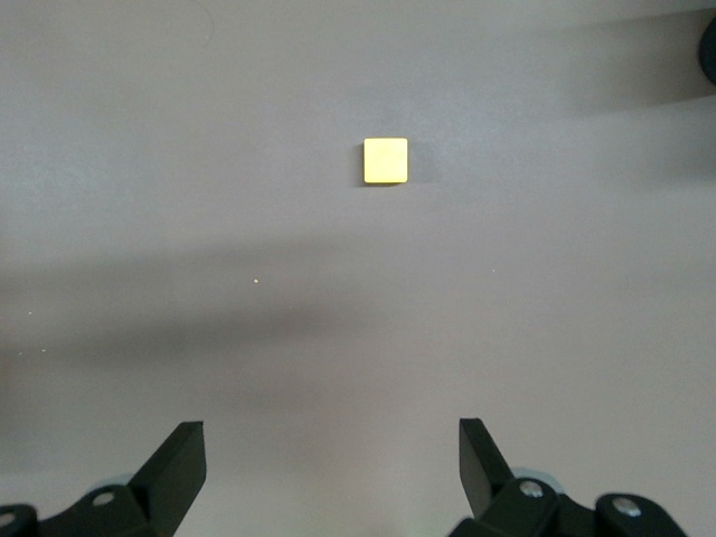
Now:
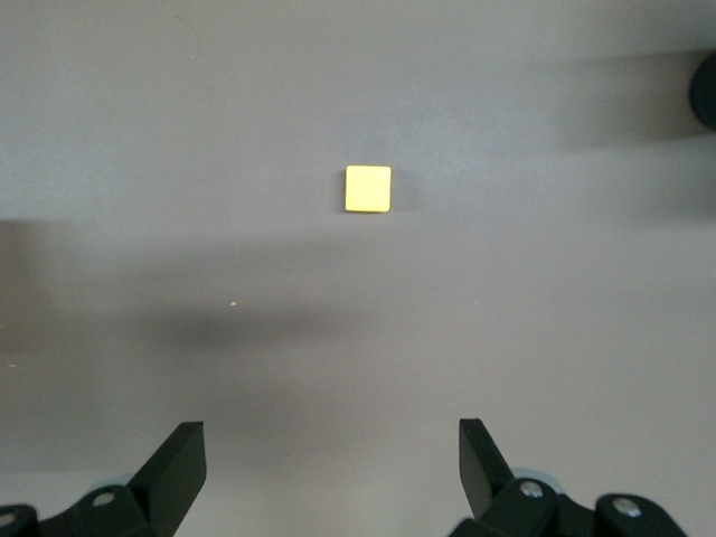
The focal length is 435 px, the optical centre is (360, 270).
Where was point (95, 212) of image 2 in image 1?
[116, 196]
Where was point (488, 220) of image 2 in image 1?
[502, 188]
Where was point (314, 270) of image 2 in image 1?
[334, 244]
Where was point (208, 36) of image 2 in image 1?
[221, 15]
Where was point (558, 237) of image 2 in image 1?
[571, 202]
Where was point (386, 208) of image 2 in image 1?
[404, 179]
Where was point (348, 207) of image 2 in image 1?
[367, 179]
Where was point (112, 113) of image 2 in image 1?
[128, 97]
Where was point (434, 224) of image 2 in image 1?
[450, 194]
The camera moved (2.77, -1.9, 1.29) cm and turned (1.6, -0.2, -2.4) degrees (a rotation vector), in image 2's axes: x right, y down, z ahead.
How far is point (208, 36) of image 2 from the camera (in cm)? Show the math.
In image 1: (221, 15)
Lens distortion: small
Without the rotation = (221, 15) rotated by (-1.6, 0.2, 2.4) degrees = (235, 26)
Disparity in x = 235 - 208 = 27 px
Pixels from centre = 235 - 360 = -125 px
Depth = (focal length * move right - pixels from centre * move ahead) / disparity = (435 * 2.77 - (-125) * 1.29) / 27 = (1204.95 - (-161.25)) / 27 = 1366.2 / 27 = 50.6 cm
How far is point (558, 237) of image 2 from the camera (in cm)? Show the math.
In image 1: (571, 202)
Lens distortion: small
Without the rotation = (571, 202) rotated by (-1.6, 0.2, 2.4) degrees = (575, 223)
Disparity in x = 575 - 558 = 17 px
Pixels from centre = 575 - 360 = 215 px
Depth = (focal length * move right - pixels from centre * move ahead) / disparity = (435 * 2.77 - 215 * 1.29) / 17 = (1204.95 - 277.35) / 17 = 927.6 / 17 = 54.6 cm
